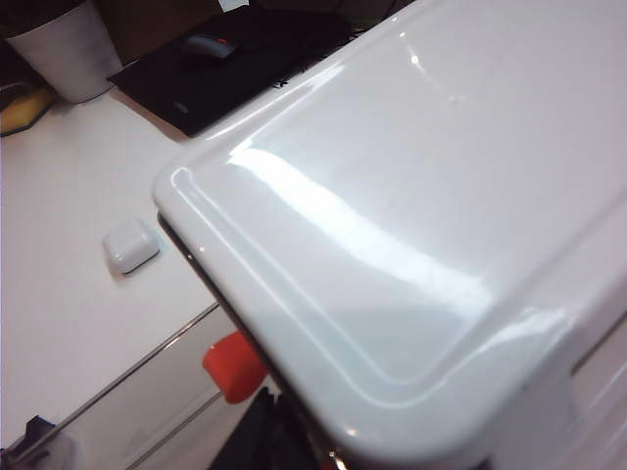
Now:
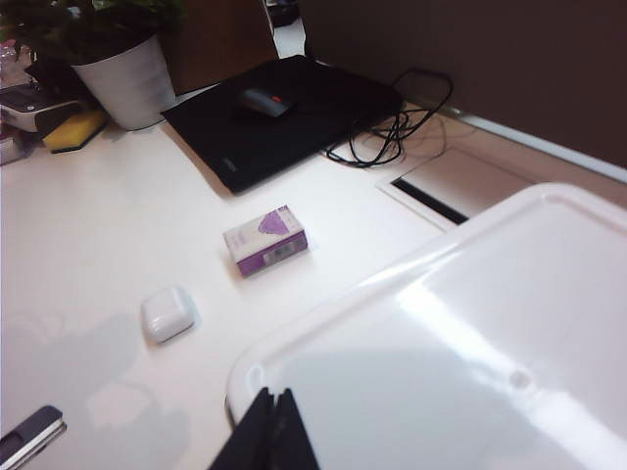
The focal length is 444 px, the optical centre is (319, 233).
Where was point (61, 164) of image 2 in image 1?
[14, 144]
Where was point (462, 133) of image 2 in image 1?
hidden
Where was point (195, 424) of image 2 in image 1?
[170, 334]
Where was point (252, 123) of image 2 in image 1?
[200, 69]
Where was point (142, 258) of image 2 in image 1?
[101, 208]
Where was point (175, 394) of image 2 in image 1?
[147, 313]
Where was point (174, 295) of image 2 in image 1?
[136, 226]
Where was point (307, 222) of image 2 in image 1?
hidden
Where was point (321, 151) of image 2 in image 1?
[275, 83]
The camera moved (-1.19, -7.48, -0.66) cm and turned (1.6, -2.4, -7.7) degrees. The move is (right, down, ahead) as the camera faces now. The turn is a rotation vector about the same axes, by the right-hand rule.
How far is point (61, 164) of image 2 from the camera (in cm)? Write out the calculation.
In image 1: (14, 144)
Lens distortion: small
Without the rotation = (14, 144) rotated by (-1.6, 2.4, 7.7) degrees = (56, 122)
Shift in y = 122 - 164 = -42 px
Pixels from centre = 122 - 233 = -111 px
Depth = (focal length · move down - pixels from centre · move ahead) / shift = (444 · (-7.48) - (-111) · (-0.66)) / (-42) = (-3321.12 - 73.26) / (-42) = -3394.38 / (-42) = 80.8 cm
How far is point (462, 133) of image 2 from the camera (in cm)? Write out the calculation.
In image 1: hidden, so can't triangulate
Estimated depth ≈ 54.5 cm
